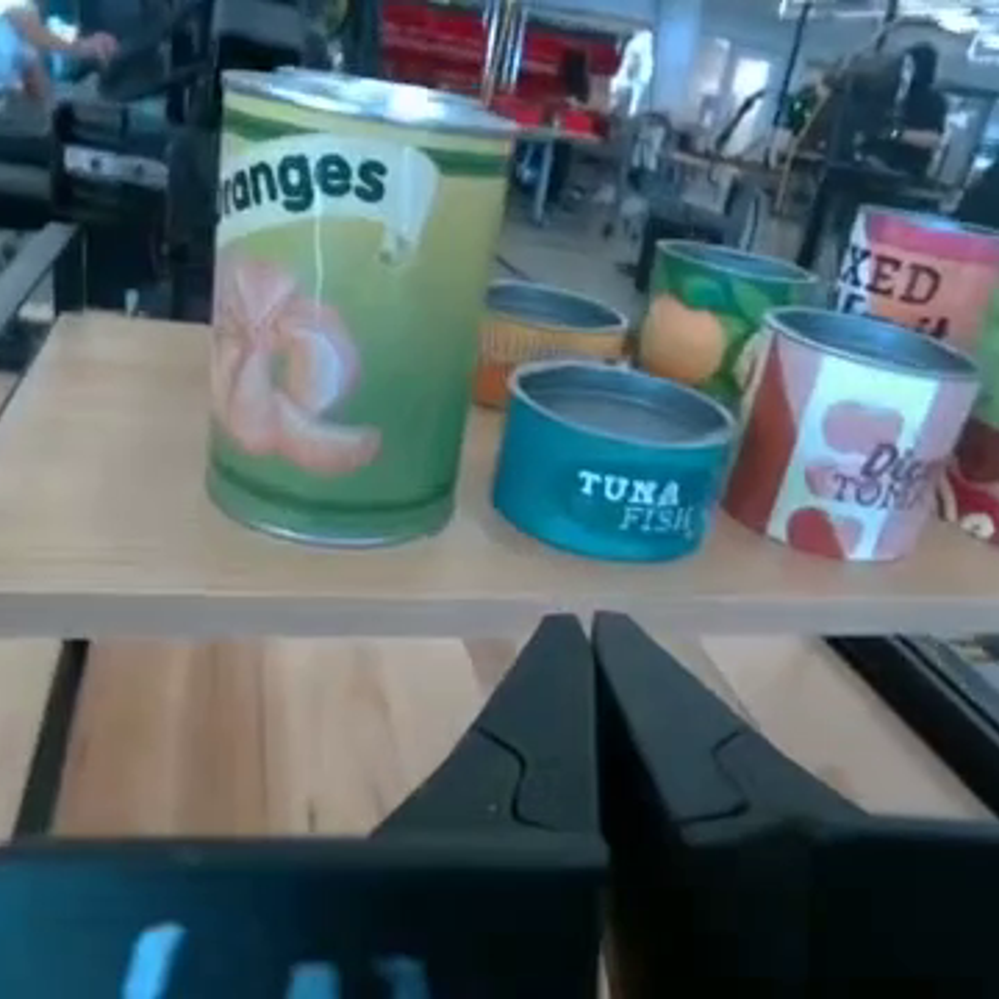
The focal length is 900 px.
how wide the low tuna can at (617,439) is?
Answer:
6.3 cm
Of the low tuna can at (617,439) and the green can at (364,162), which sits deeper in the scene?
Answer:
the low tuna can
